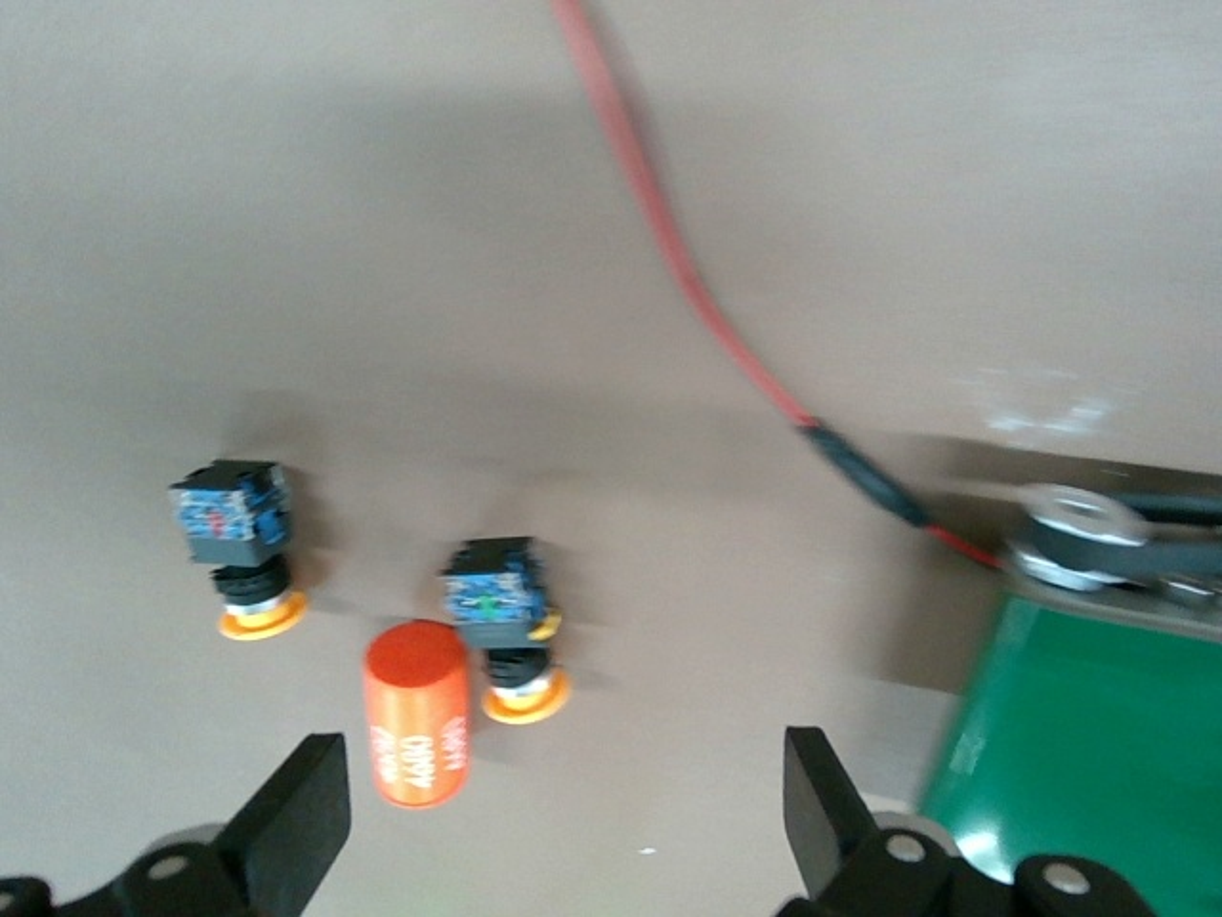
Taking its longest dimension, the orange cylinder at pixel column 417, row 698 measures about 90 mm.
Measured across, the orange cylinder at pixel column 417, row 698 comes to 45 mm.
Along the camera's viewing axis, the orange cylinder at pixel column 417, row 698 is 327 mm out.
